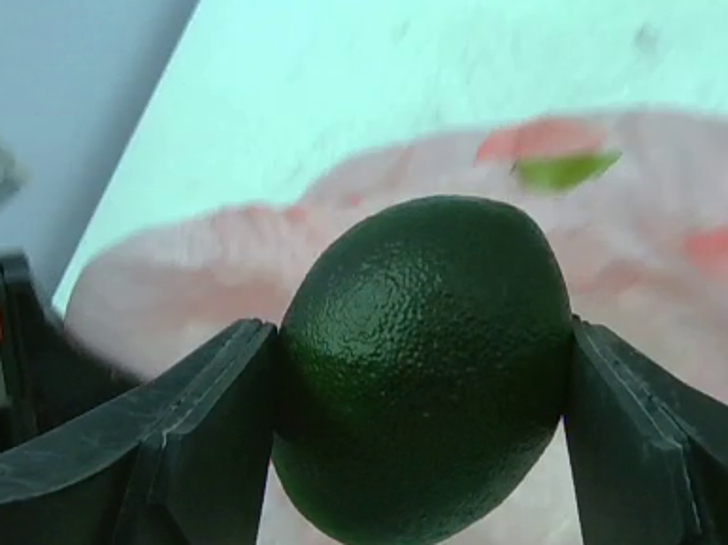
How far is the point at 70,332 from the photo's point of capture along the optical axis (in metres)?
0.359

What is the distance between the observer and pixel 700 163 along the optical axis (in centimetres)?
37.5

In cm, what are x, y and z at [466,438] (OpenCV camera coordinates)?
(1.7, 2.8, 12.5)

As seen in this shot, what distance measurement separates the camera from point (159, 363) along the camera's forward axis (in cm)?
38.0

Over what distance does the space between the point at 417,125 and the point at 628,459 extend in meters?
0.440

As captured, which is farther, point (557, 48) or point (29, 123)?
point (29, 123)

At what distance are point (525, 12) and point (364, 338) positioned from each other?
0.417 meters

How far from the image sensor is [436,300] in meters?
0.126

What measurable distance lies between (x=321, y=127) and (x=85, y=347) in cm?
28.6

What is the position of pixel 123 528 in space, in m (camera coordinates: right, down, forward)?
(-0.023, 0.025, 0.075)

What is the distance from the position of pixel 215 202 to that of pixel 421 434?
535 millimetres

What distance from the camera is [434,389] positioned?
0.123 metres

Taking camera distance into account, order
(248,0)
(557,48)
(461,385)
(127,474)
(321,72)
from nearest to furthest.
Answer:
1. (127,474)
2. (461,385)
3. (557,48)
4. (321,72)
5. (248,0)

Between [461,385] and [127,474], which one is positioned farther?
[461,385]

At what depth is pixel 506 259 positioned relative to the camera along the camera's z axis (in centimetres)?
13.2

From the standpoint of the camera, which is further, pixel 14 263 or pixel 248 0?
pixel 248 0

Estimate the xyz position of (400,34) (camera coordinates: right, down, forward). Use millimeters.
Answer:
(28, -180, 552)

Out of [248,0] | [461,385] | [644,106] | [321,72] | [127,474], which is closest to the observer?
[127,474]

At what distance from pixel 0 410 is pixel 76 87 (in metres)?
0.487

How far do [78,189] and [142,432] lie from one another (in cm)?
72.7

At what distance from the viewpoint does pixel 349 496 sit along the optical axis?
0.434 feet

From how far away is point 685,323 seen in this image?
356 millimetres

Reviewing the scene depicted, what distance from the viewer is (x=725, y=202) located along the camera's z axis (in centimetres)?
36.0
